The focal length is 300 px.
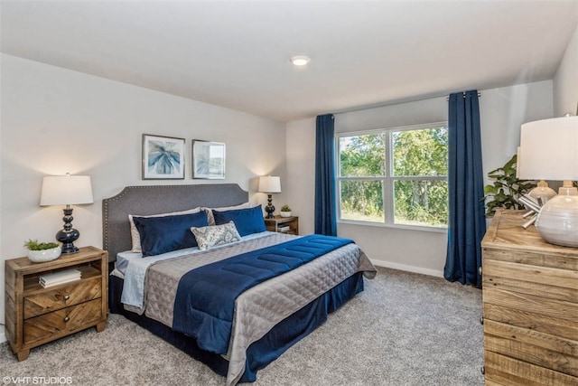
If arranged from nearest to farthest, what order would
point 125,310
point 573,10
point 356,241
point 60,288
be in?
point 573,10
point 60,288
point 125,310
point 356,241

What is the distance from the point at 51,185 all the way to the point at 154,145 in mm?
1188

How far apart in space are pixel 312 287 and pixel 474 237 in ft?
7.68

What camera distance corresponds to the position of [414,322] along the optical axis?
8.98 ft

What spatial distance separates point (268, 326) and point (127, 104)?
9.05 feet

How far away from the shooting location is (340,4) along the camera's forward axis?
179 cm

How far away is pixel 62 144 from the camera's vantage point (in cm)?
278

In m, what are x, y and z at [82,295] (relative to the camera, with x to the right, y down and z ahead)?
(-1.74, 0.86, 2.49)

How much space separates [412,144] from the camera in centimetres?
417

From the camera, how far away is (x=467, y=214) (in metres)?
3.63

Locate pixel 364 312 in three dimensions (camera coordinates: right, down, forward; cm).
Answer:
(75, 119, 295)

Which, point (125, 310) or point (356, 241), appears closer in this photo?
point (125, 310)

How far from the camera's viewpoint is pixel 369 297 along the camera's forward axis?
3295 millimetres

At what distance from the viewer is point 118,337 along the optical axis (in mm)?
2521

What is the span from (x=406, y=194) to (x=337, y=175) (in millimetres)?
1141

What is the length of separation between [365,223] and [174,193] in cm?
282

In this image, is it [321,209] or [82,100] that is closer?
[82,100]

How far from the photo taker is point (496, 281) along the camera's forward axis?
1267 millimetres

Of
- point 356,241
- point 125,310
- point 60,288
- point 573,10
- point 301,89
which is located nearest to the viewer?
point 573,10

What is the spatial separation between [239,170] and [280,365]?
117 inches

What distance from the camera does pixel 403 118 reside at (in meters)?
4.16

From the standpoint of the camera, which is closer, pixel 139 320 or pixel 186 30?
pixel 186 30

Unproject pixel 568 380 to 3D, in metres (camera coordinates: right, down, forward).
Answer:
(1.09, 0.73, 1.15)
